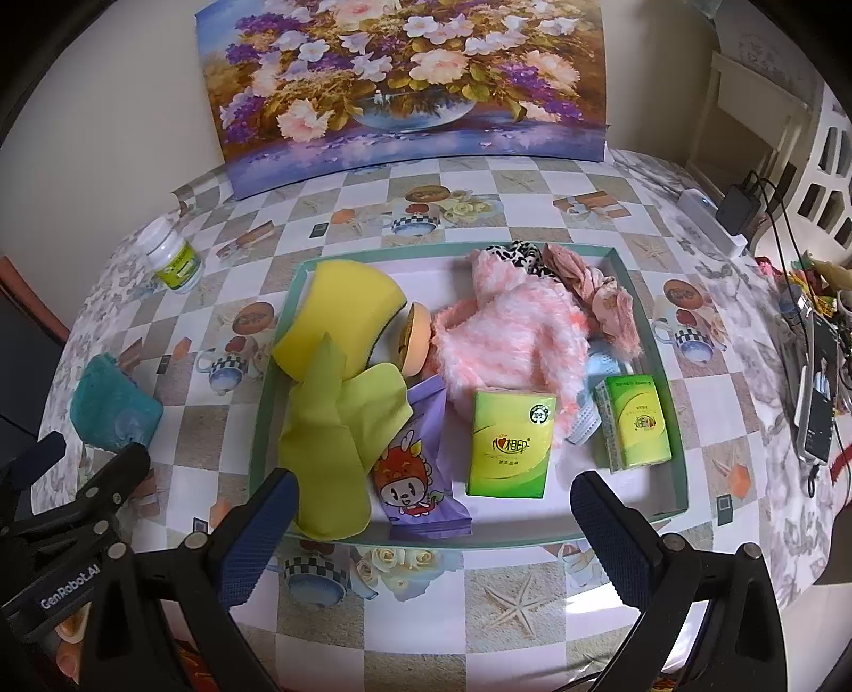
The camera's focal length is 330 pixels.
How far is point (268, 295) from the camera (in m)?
0.307
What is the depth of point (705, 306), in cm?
25.0
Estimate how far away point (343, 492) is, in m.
0.174
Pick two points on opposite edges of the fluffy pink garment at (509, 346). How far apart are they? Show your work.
True size ≈ 10.2 cm
Edge pixels: (433, 319), (584, 373)
Size in the image = √((584 - 433)² + (373 - 319)²) = 160 px
